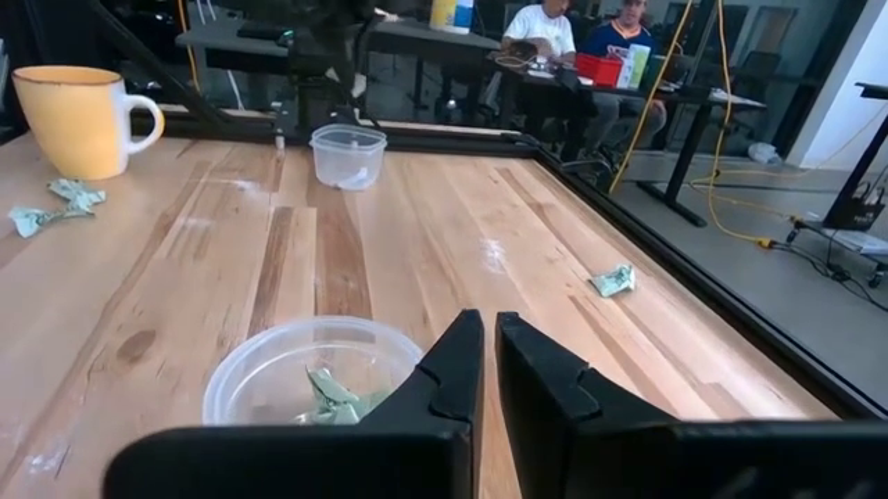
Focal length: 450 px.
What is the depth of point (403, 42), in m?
1.100
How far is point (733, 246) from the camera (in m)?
2.642
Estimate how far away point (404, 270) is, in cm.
41.7
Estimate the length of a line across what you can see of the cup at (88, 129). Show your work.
Physical span: about 12.1 cm
Edges: (88, 68), (88, 179)
Span in pixels = 179 - 68 = 111 px
